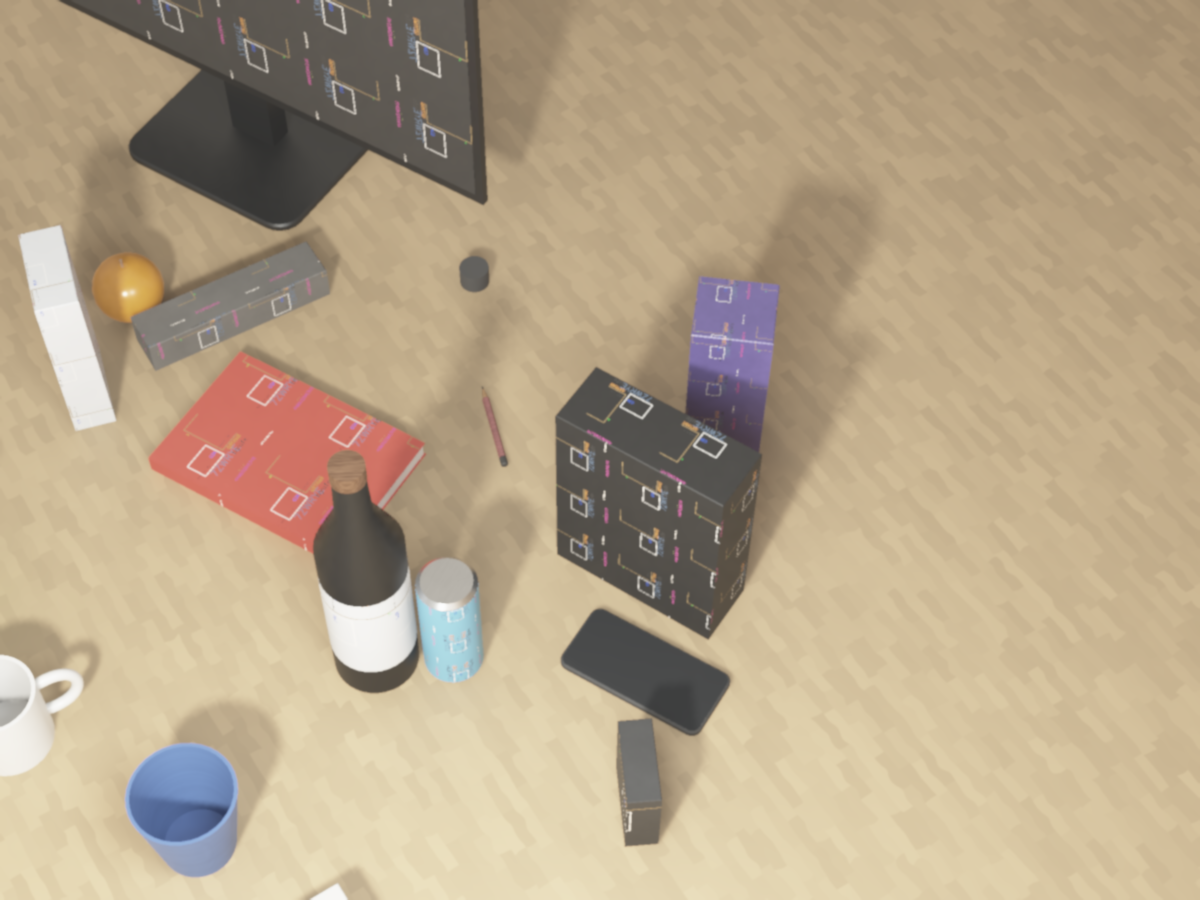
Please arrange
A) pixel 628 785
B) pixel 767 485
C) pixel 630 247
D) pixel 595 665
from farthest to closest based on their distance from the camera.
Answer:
pixel 630 247
pixel 767 485
pixel 595 665
pixel 628 785

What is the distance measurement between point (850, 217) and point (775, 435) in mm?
294

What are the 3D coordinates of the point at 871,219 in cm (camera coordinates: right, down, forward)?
(28.3, -24.0, 211.7)

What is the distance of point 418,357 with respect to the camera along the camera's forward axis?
79.03 inches

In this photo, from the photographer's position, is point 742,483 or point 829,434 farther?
point 829,434

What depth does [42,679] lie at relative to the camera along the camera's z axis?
172.0 cm

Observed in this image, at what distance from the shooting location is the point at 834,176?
2151mm

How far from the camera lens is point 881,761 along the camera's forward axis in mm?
1762

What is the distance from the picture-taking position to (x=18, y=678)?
174.6cm

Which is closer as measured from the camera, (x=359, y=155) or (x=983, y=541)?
(x=983, y=541)

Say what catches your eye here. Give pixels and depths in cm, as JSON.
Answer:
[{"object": "bottle", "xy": [365, 583], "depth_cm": 164.2}, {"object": "cylinder", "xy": [474, 274], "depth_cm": 204.1}]

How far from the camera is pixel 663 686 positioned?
179.2 centimetres

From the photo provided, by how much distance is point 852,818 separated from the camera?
173.1cm

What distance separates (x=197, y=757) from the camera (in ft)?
5.472

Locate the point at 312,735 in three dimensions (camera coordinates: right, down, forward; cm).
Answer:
(-25.0, 24.9, 177.0)

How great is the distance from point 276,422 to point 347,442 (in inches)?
2.87

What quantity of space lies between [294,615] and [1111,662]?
0.736m

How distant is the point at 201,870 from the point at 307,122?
2.809ft
